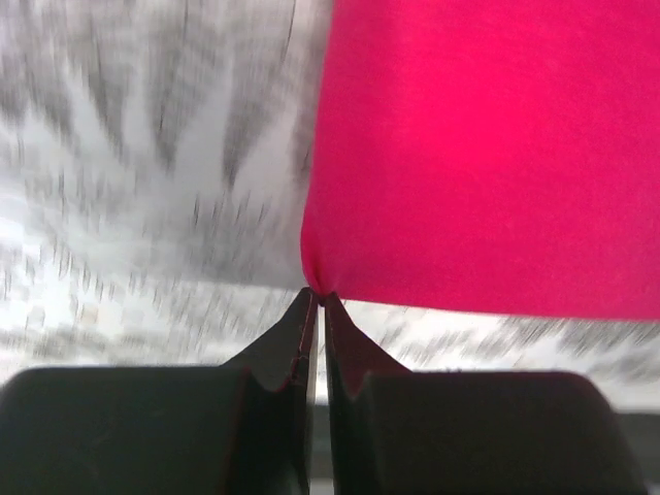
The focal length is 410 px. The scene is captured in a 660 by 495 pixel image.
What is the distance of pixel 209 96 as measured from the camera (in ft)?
0.345

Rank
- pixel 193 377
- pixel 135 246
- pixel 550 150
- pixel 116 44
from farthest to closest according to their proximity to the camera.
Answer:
pixel 135 246, pixel 550 150, pixel 116 44, pixel 193 377

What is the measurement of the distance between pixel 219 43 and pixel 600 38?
0.306 feet

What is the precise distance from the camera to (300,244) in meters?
0.141

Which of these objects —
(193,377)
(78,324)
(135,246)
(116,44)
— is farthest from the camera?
(78,324)

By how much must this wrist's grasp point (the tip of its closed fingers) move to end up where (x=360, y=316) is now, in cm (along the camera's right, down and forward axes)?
(1.8, 0.9, 2.1)

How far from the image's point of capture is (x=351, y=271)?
0.483ft

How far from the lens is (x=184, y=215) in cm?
13.1

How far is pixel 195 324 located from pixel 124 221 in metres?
0.057

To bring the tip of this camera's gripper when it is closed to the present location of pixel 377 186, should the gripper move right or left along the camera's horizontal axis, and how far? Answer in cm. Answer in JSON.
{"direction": "right", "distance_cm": 1.9}

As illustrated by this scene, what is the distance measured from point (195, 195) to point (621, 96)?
0.407 ft

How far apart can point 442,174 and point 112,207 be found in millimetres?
104

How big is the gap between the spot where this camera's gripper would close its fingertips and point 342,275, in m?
0.013

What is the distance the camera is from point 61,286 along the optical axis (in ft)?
0.498

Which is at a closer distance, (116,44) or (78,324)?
(116,44)

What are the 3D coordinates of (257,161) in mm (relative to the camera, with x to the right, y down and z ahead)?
(-19, -26, 119)

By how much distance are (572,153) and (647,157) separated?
24 mm

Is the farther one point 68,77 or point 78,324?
point 78,324

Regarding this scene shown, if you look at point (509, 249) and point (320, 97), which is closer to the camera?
point (320, 97)

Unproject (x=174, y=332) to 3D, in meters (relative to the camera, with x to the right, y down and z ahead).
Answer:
(-0.063, 0.035, 0.174)

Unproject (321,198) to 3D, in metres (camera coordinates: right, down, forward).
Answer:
(0.000, -0.017, 0.128)

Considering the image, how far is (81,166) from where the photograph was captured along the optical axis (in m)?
0.118

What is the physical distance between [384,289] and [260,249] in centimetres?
4.9

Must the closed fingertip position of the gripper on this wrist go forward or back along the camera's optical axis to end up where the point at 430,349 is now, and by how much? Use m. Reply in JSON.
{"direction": "forward", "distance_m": 0.040}

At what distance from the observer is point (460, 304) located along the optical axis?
6.34 inches

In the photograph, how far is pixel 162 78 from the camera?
4.00 inches

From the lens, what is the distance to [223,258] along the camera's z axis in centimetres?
14.5
